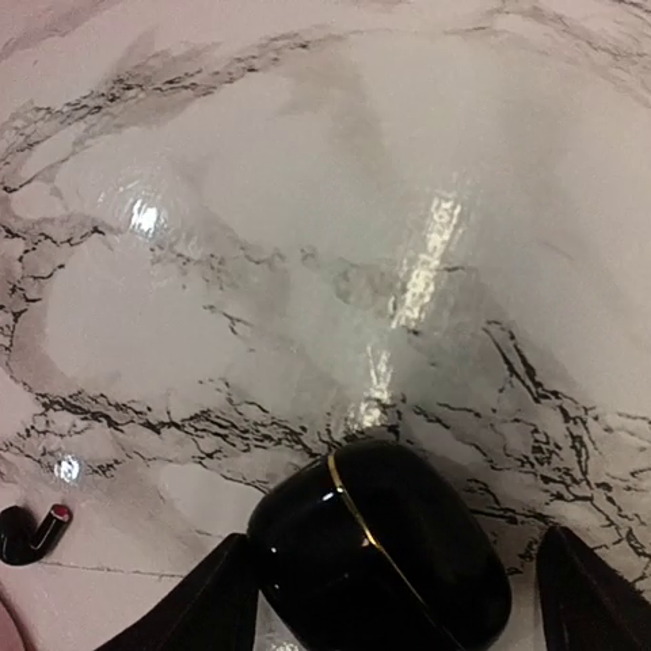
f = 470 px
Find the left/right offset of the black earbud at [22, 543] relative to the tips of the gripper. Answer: 11.0 cm left.
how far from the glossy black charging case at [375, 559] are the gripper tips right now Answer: 2.1 cm.
